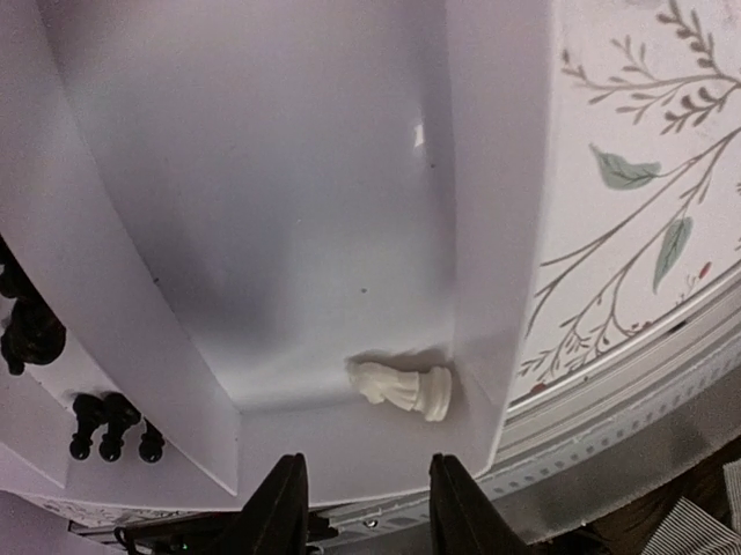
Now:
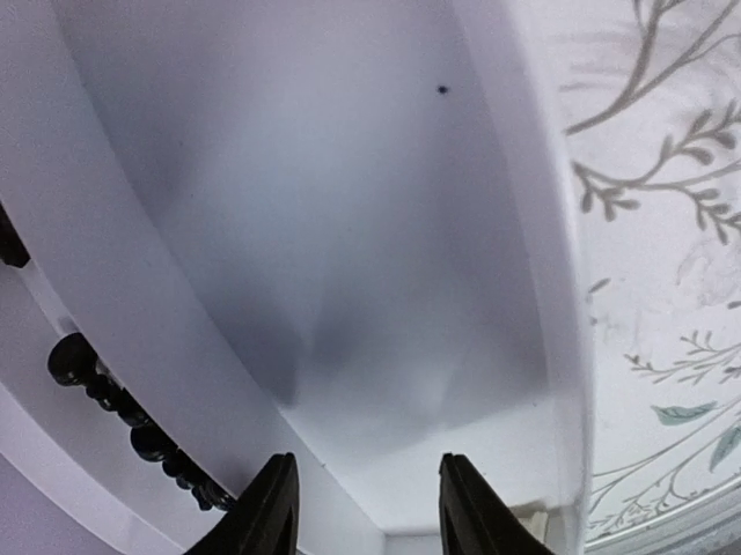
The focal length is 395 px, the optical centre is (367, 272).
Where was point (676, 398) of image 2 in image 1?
[617, 140]
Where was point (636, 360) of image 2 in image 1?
[566, 57]
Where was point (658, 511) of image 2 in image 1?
[597, 351]
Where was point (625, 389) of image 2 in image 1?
[558, 103]
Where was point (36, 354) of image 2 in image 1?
out of view
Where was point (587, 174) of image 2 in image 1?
out of view
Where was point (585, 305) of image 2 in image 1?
out of view
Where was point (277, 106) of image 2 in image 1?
out of view
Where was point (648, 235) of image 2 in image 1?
out of view
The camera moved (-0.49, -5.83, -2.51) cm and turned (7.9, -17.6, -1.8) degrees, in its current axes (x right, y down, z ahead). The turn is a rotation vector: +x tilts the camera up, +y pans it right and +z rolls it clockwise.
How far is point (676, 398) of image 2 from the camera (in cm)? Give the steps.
In image 1: (617, 140)
Lens distortion: too large to triangulate
Depth ≈ 8.8 cm
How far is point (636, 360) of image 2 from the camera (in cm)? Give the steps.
In image 1: (566, 57)
Lens distortion: too large to triangulate
Depth ≈ 8.3 cm
